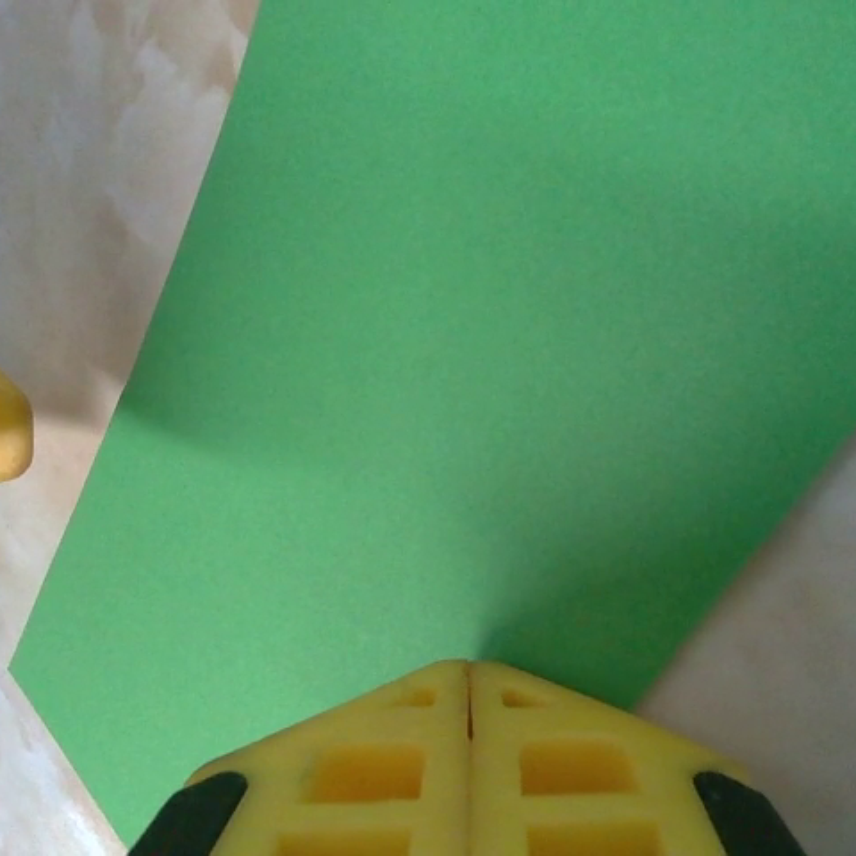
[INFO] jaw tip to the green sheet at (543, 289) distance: 0.05 meters
